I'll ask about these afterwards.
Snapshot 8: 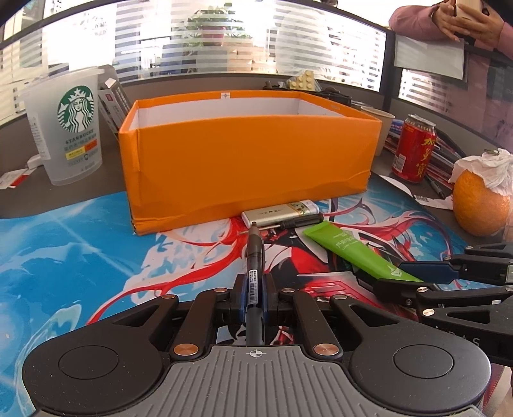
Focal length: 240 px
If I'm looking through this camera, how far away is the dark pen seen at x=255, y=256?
0.151 m

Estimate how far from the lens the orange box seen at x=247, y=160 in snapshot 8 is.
0.211 m

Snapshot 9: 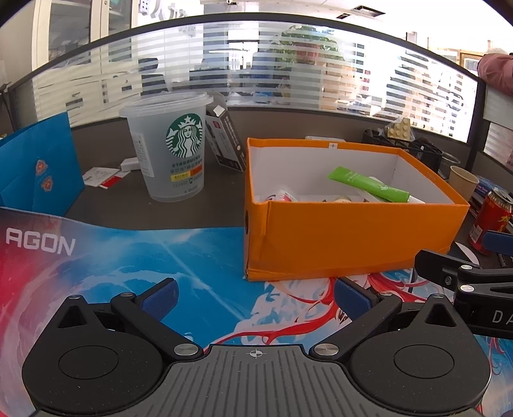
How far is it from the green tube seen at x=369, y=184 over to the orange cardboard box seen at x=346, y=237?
0.138 m

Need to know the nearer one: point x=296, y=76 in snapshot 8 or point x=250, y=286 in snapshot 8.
Point x=250, y=286 in snapshot 8

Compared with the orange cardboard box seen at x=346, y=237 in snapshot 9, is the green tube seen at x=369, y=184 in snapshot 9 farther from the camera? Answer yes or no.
Yes

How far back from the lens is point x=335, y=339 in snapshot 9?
0.065 m

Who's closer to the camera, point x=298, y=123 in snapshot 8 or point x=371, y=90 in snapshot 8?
Point x=298, y=123 in snapshot 8

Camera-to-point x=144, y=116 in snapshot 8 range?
0.312 m

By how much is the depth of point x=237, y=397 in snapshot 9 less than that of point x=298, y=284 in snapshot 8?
0.143 m

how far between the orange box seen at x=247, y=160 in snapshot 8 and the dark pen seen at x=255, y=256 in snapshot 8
0.099 m

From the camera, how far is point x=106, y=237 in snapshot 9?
0.314 m

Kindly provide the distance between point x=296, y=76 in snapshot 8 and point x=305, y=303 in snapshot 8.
0.565 m

